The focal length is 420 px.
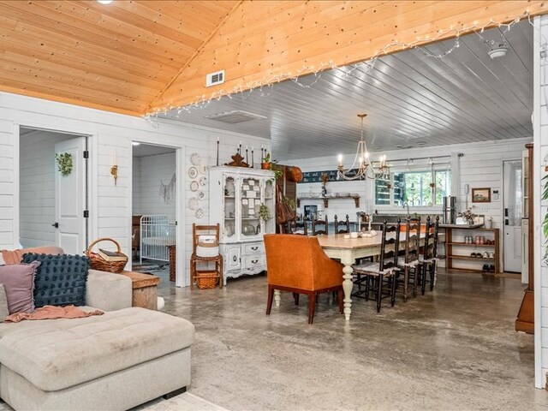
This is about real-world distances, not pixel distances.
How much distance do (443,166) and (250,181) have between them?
4.04 metres

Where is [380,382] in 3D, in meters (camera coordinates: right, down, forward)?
(0.71, 1.18, 2.82)

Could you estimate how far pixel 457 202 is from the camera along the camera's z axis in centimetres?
809

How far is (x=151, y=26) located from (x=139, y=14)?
220mm

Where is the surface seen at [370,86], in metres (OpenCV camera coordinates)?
(1.01, -1.26, 4.46)

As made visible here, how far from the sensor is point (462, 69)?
4.01m

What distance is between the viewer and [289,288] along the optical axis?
4359 millimetres

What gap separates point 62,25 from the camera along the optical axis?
391cm

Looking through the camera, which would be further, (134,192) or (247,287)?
(134,192)

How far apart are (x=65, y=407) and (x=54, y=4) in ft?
10.7

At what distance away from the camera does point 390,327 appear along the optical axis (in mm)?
4102

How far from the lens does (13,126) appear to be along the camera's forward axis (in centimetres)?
462

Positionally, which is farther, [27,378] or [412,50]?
[412,50]

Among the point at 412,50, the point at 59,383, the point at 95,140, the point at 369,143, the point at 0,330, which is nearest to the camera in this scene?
the point at 59,383

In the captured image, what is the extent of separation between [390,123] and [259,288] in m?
3.13

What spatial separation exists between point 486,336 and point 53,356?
3491 mm

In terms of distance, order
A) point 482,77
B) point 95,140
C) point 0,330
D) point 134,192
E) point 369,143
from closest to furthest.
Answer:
point 0,330
point 482,77
point 95,140
point 369,143
point 134,192

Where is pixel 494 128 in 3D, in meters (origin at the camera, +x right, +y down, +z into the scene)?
(3.49, -1.22, 6.69)

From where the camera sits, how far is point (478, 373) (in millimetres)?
2965

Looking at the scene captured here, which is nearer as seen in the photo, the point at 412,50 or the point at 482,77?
the point at 412,50

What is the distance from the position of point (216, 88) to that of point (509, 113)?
3987 mm

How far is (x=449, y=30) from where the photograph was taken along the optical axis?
10.3 feet

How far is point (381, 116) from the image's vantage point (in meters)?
5.89
